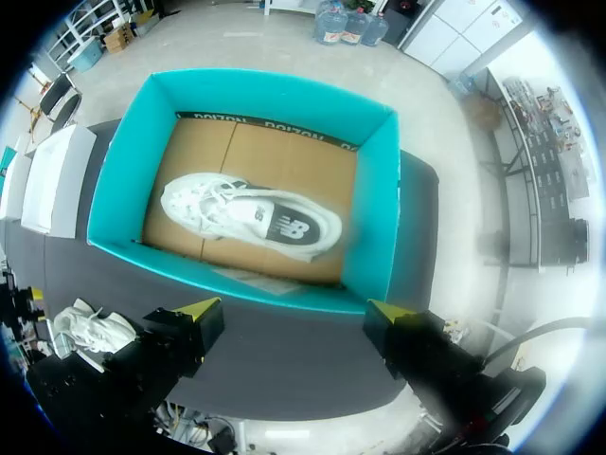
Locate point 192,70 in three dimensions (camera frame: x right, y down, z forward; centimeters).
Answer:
(-15.6, -23.6, 19.8)

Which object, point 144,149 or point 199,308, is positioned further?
point 144,149

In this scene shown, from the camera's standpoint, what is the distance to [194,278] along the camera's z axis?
7.82 inches

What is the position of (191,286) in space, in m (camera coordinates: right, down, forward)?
(-0.194, 0.107, 0.322)

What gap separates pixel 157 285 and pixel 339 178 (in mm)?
414

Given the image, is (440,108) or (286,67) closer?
(286,67)

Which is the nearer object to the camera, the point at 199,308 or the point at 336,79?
the point at 199,308

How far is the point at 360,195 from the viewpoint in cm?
34.2

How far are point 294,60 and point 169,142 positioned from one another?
1.204ft

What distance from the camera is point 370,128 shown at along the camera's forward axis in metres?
0.29

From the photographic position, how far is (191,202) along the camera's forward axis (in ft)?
0.84

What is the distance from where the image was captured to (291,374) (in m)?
0.33

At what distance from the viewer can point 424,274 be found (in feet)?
1.29

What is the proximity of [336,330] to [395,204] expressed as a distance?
0.873 ft

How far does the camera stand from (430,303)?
39.0 cm

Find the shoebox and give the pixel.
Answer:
[371,218]

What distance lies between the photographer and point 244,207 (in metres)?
0.26

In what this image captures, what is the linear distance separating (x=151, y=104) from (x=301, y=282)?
1.352ft
